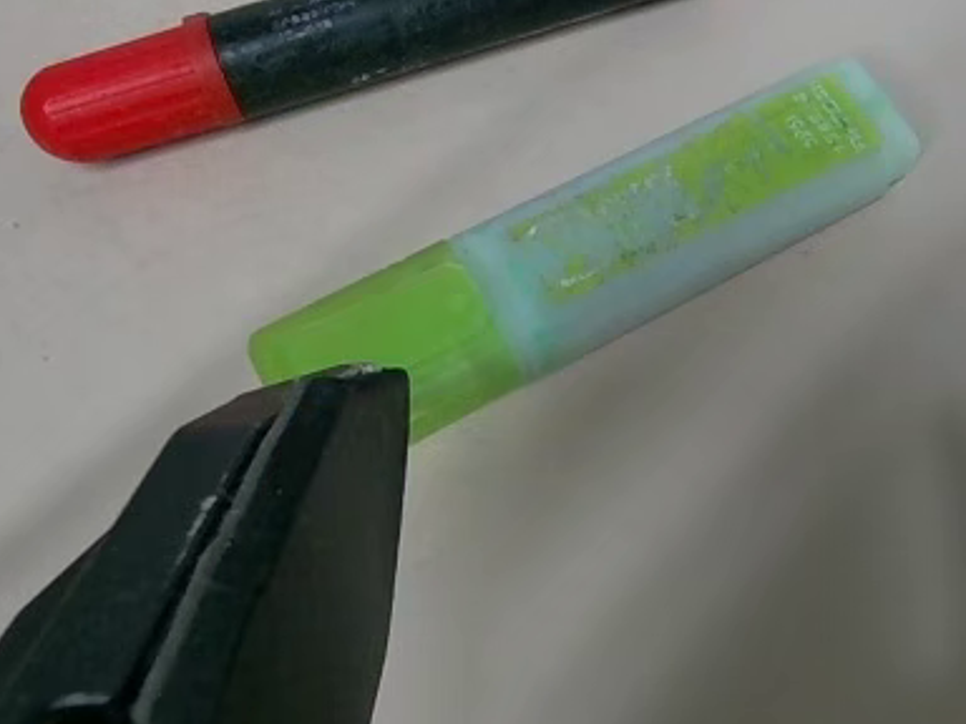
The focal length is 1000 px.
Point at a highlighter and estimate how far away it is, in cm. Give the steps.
Position in the image: (501, 305)
Opposite edges: (555, 191), (625, 330)
Span in the image = √((625 − 555)² + (330 − 191)²) = 156 px
True span ≈ 2.3 cm
Distance from the camera = focal length × true span / span in the image = 1000 × 2.3 / 156 = 14.7 cm
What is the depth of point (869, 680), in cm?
12.4
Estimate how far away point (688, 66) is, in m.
0.17
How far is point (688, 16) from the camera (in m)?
0.17
